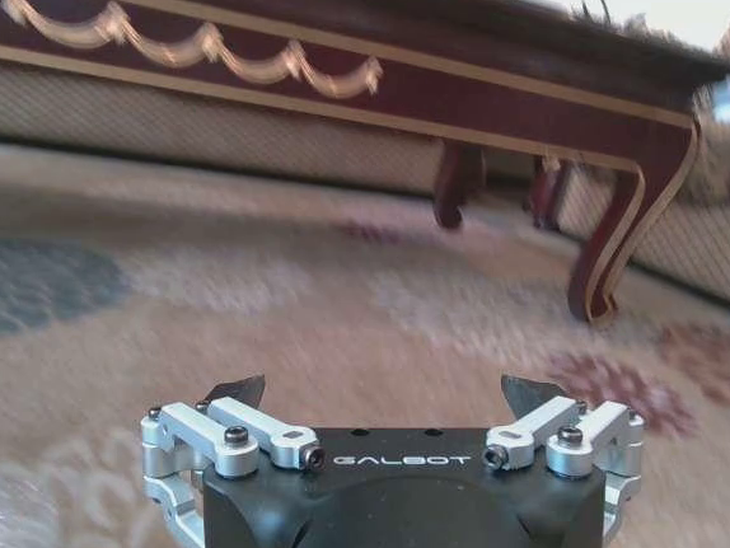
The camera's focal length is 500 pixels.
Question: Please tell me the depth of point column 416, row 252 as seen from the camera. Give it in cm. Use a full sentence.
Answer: The depth of point column 416, row 252 is 125.3 centimetres.

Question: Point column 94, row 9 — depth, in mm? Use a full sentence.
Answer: From the lens, point column 94, row 9 is about 578 millimetres away.

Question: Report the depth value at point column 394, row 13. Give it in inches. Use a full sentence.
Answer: Measured from the camera, point column 394, row 13 is 26.1 inches away.

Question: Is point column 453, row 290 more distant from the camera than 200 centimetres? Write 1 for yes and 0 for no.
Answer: 0

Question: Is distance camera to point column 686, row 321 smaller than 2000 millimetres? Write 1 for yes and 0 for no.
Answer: 1

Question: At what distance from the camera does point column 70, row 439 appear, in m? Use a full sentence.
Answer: The camera sees point column 70, row 439 at a depth of 0.440 metres.

